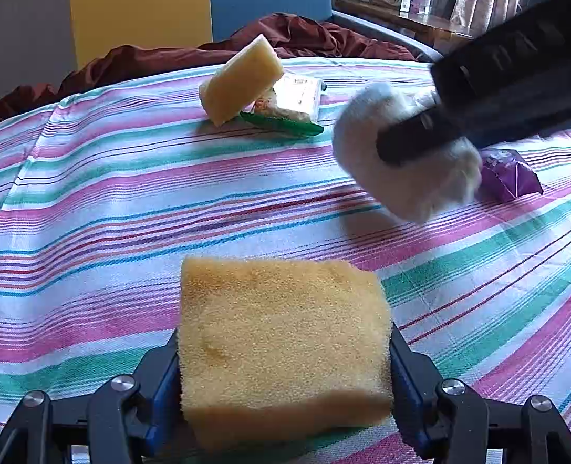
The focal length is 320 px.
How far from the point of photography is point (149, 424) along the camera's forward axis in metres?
0.06

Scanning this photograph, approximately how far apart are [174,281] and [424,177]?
12.2cm

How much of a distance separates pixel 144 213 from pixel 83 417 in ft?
0.42

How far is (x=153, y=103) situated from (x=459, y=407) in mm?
318

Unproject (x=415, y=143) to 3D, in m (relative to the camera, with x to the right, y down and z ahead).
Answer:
(0.054, -0.037, 0.122)

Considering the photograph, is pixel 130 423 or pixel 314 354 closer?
pixel 130 423

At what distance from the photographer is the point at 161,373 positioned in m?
0.08

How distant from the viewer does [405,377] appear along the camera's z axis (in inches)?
3.04

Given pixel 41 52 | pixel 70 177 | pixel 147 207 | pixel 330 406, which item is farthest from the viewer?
pixel 41 52

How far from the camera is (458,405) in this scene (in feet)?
0.20

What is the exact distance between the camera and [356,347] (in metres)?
0.09

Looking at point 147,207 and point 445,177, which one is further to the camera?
point 147,207

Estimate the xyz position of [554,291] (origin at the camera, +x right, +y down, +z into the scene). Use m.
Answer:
(0.163, 0.036, 0.142)

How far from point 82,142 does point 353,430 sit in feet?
0.91

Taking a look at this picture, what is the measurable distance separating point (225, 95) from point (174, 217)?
0.353 feet

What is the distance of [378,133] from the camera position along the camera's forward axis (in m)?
0.14

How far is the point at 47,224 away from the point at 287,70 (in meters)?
0.31

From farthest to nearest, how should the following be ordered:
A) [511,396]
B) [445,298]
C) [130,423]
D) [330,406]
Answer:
[445,298] > [511,396] > [330,406] > [130,423]

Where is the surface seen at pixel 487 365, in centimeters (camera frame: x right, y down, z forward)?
(9.0, 5.9, 11.3)

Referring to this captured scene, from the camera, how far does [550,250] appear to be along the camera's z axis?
167mm

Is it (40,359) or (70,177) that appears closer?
(40,359)

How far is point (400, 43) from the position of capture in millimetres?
633

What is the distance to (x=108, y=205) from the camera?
0.17m
